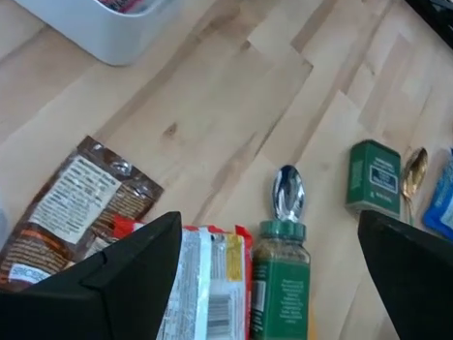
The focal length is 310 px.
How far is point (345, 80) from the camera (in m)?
0.42
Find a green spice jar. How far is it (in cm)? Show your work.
Position in the image: (284, 272)
Edges: (253, 279), (309, 281)
Span in pixels = √((309 − 253)² + (281 − 279)²) = 56 px
Physical span ≈ 4.9 cm
Distance from the camera = focal length × physical span / span in pixels = 310 × 4.9 / 56 = 27.1 cm
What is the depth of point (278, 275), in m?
0.26
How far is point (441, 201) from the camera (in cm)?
41.5
